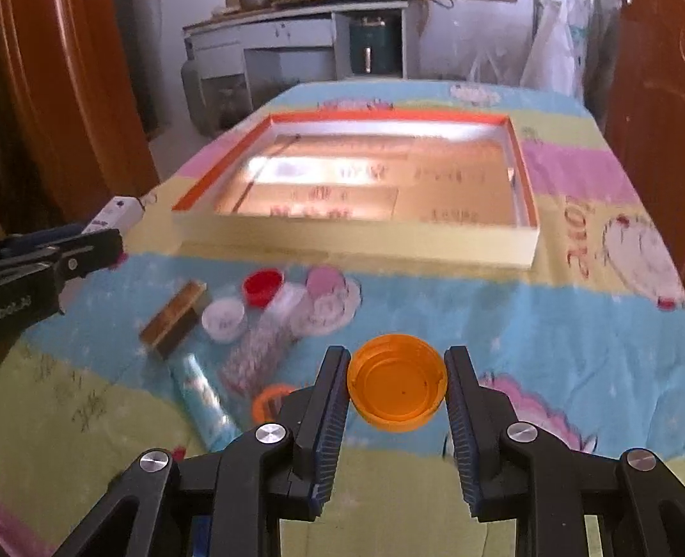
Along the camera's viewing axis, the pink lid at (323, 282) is 277 mm out.
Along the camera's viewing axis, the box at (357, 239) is 284 mm out.
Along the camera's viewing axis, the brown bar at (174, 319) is 248 mm out.
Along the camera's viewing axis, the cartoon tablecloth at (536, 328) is 220 mm out.
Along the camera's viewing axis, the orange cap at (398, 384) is 111 mm out.
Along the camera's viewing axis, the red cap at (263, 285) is 274 mm out.
